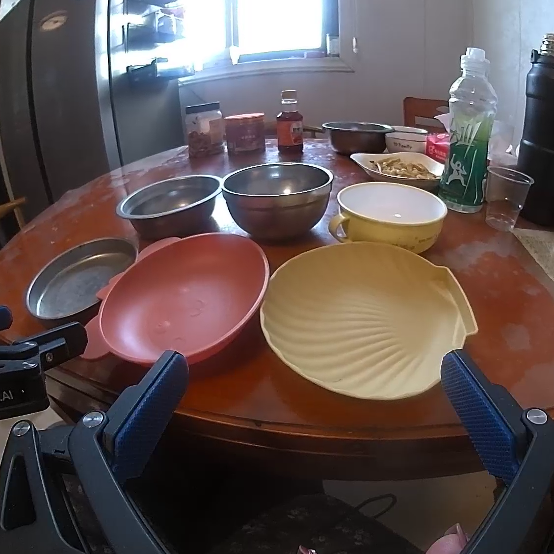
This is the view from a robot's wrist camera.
The sauce bottle at (288, 120) is the goal; which way does the cream scalloped plate at (364, 320) move relative to the camera: farther or closer?
Farther.
Which is it for the sauce bottle at (288, 120) to reach the green bottle at (473, 98): farther from the camera, or closer to it?
Closer.
The green bottle at (473, 98) is the target. Which way does the yellow bowl at (367, 218) have to move in the image to reach it, right or left?
Right.
In image coordinates, is the small steel bowl at (277, 202) located right or left of the cream scalloped plate at (364, 320)?
Left.
Estimate the width of the small steel bowl at (277, 202): is it below 16cm? Return a boolean.
True
